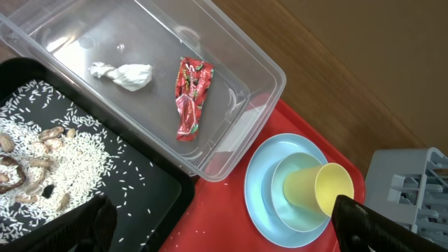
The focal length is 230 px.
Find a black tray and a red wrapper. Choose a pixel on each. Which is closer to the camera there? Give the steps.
Black tray: at (165, 195), depth ≈ 31.9 cm
Red wrapper: at (194, 74), depth ≈ 36.1 cm
Compare the depths: 31.9 < 36.1
Answer: black tray
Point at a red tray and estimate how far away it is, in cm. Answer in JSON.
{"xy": [215, 228], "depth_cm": 33.6}
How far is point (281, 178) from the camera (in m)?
0.396
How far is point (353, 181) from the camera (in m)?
0.458
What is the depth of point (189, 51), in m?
0.378
